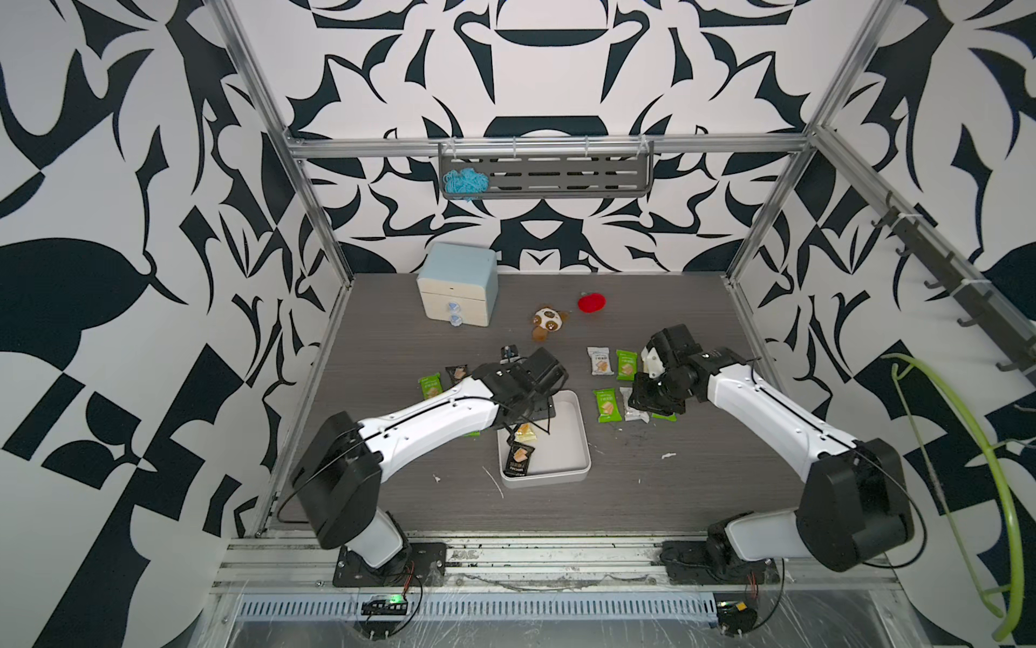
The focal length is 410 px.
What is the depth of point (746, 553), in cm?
62.0
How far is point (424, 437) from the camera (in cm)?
48.3
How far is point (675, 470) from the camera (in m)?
0.87
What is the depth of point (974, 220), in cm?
61.1
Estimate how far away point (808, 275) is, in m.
0.96
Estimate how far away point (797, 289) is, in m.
0.99
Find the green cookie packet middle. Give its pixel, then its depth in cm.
(606, 398), 95.5 cm
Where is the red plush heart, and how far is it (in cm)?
(593, 303), 114.0 cm
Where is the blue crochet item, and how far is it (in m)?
(468, 182), 0.925 m
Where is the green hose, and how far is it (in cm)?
(1006, 629), 51.8 cm
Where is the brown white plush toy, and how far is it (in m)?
(547, 319), 1.082 m
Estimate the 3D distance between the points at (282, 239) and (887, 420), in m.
1.30
